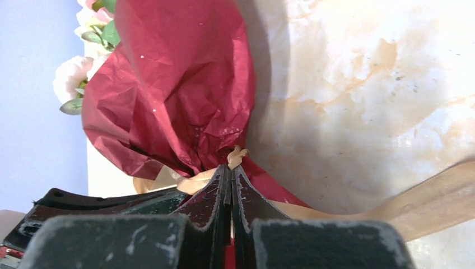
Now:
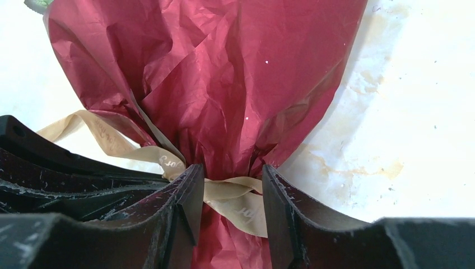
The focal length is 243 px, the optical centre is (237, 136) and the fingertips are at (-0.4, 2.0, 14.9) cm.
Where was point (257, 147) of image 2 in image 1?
[197, 125]
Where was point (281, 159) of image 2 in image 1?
[236, 123]
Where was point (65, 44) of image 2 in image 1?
[98, 139]
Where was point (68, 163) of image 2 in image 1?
[98, 204]
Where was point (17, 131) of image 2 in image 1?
[56, 195]
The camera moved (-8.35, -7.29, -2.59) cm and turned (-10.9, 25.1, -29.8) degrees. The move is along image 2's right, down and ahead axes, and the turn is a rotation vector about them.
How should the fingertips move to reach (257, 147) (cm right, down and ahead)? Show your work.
Same point in image 1: (197, 125)
Lens distortion: small
With the camera's turn undone = (197, 125) rotated by (10.9, -25.1, 29.8) degrees = (100, 18)
Shift in x = 100 - 257 = -157 px
Pixels from centre = 100 - 237 = -137 px
Depth = (focal length * move right - pixels from centre * move ahead) / shift = (243 * (-8.35) - (-137) * (-2.59)) / (-157) = (-2029.05 - 354.83) / (-157) = -2383.88 / (-157) = 15.2 cm
Right of the camera = (x - centre x) * depth / focal length = (257 - 237) * 15.2 / 243 = 1.3 cm
Down from the camera = (y - centre y) * depth / focal length = (147 - 136) * 15.2 / 243 = 0.7 cm
From the fingertips = (right, down, depth) - fingertips = (1.3, 0.7, 15.2) - (-0.4, 2.0, 14.9) = (1.7, -1.3, 0.3) cm
Between the fingers? maybe
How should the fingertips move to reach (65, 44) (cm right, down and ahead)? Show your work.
Same point in image 1: (98, 139)
Lens distortion: small
With the camera's turn undone = (98, 139) rotated by (10.9, -25.1, 29.8) degrees = (-72, -65)
Shift in x = -72 - 65 = -137 px
Pixels from centre = -72 - 237 = -309 px
Depth = (focal length * move right - pixels from centre * move ahead) / shift = (243 * (-8.35) - (-309) * (-2.59)) / (-137) = (-2029.05 - 800.31) / (-137) = -2829.36 / (-137) = 20.7 cm
Right of the camera: about -14.9 cm
Down from the camera: about -7.9 cm
From the fingertips = (right, down, depth) - fingertips = (-14.9, -7.9, 20.7) - (-0.4, 2.0, 14.9) = (-14.5, -9.9, 5.8) cm
Between the fingers? no
